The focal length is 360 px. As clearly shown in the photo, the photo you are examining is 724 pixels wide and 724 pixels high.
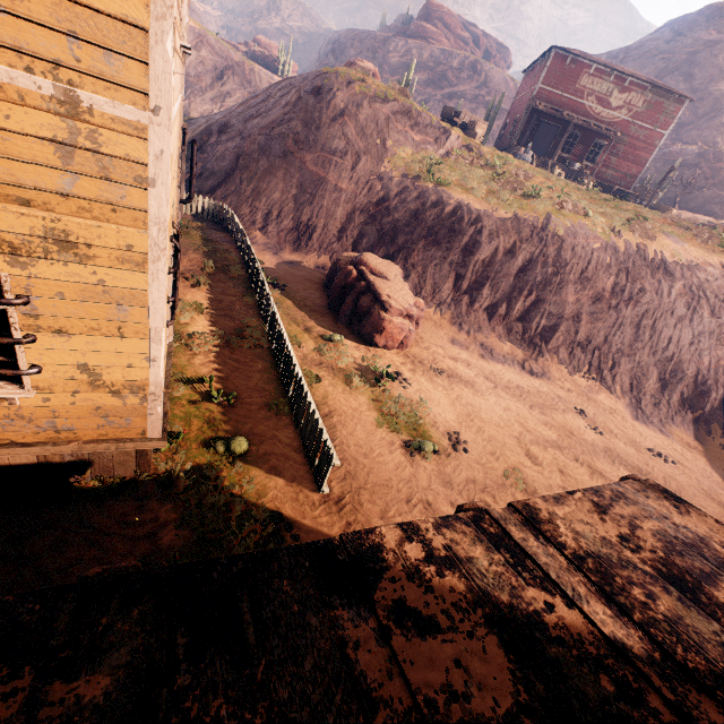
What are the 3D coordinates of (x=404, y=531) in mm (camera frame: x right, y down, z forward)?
(233, 930, 1990)

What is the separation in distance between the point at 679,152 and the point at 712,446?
42.7m

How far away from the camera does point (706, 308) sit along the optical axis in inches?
599

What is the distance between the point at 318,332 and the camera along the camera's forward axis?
453 inches

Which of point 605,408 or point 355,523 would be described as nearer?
point 355,523

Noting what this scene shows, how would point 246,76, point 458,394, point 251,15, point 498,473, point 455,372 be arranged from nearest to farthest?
point 498,473, point 458,394, point 455,372, point 246,76, point 251,15

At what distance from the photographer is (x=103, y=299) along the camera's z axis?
3.94 metres

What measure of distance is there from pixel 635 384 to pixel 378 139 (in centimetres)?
1700

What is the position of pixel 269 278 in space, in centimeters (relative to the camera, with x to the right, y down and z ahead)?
(-352, -317, 1382)

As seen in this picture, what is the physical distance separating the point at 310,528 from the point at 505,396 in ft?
26.9

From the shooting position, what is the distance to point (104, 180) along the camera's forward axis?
337 cm

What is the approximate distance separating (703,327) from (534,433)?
35.8ft

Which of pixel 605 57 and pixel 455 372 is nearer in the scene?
pixel 455 372

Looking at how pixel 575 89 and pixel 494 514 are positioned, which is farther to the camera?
pixel 575 89

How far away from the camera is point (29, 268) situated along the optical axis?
3.55 m

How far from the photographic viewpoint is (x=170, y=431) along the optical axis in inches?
261

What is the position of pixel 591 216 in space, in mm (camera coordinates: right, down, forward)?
(10946, -6946, 17297)

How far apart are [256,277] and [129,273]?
8543 mm

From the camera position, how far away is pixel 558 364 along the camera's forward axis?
14.8 meters

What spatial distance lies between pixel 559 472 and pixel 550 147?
27801 millimetres

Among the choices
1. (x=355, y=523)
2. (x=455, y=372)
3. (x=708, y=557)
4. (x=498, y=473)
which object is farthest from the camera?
(x=455, y=372)

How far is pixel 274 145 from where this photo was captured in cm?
1919

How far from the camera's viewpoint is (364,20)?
74.9 m
